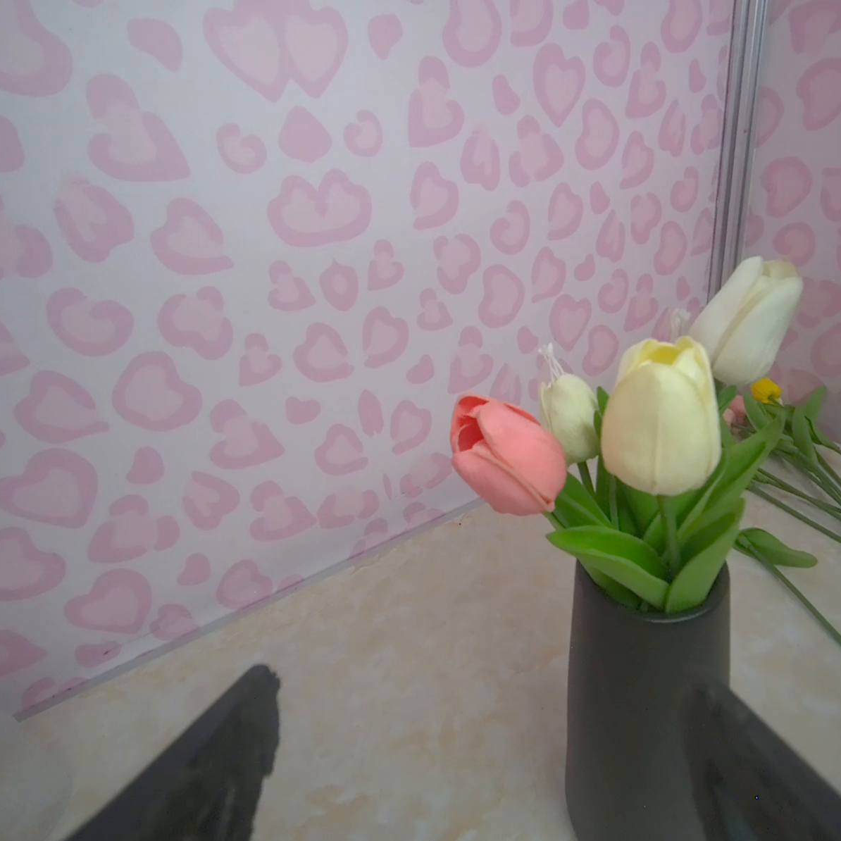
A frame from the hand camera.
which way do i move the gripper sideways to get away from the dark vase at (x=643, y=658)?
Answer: left
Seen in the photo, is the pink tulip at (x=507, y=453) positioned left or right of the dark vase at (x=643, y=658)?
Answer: left
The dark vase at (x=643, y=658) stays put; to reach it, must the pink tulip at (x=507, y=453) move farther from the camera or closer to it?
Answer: farther
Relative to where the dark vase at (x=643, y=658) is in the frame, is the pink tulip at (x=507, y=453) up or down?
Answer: up
